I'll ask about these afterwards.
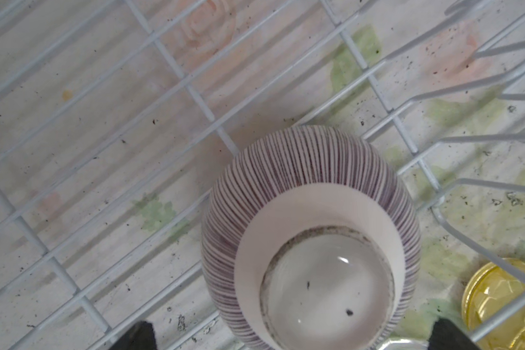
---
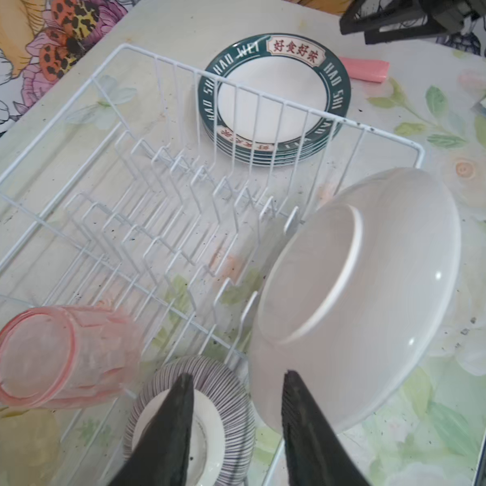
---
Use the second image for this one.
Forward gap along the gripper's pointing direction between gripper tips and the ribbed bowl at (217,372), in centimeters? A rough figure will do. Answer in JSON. {"result_cm": 10}
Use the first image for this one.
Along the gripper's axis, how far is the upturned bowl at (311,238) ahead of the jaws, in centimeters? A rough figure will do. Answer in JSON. {"result_cm": 3}
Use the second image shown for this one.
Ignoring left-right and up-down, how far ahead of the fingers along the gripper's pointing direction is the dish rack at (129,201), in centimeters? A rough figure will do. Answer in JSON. {"result_cm": 29}
